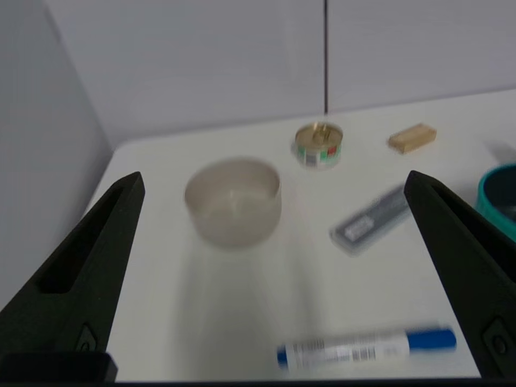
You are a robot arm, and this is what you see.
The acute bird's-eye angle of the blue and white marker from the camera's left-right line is 4 degrees.
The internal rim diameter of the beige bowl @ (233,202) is 0.104 m.
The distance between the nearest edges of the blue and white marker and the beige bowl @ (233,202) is 0.115 m.
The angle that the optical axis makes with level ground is 40 degrees.
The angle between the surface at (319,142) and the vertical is 87 degrees.
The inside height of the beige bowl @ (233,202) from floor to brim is 0.053 m.
